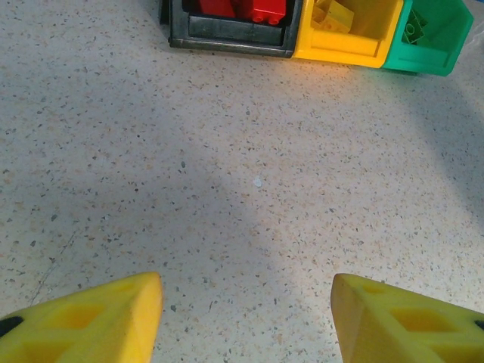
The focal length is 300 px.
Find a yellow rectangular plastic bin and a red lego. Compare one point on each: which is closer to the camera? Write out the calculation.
Yellow rectangular plastic bin: pixel (364, 45), depth ~ 31.6 cm
Red lego: pixel (258, 10), depth ~ 25.4 cm
Compare the depths: 25.4 < 31.6
Closer: red lego
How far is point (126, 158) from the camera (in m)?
0.221
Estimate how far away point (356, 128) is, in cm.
32.1
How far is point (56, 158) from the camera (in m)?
0.204
